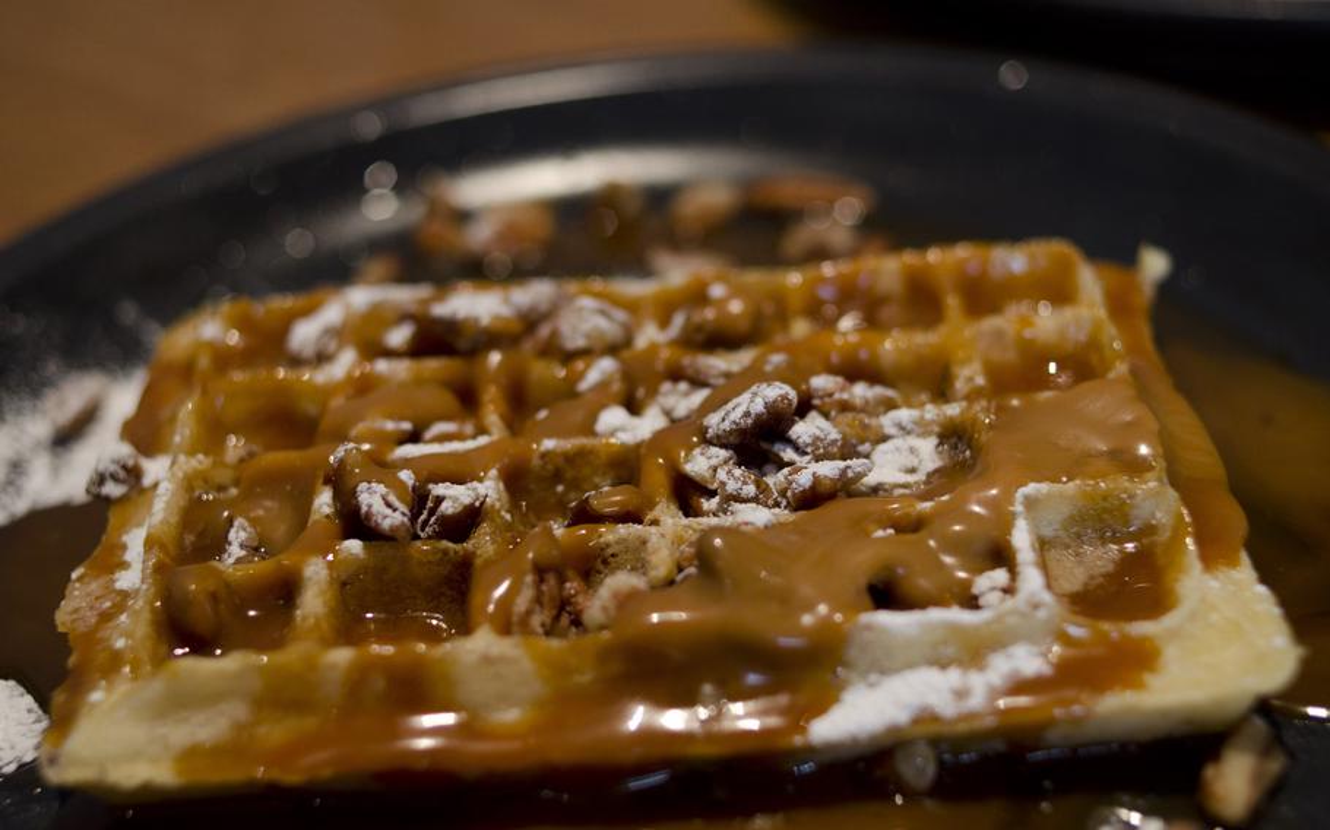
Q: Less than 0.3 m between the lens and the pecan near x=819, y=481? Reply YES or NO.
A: YES.
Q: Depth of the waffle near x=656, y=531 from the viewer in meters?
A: 0.229 m.
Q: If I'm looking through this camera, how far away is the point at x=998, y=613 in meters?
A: 0.217 m.
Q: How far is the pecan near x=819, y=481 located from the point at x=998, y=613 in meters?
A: 0.030 m.
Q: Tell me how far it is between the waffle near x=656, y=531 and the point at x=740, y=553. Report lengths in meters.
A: 0.014 m.
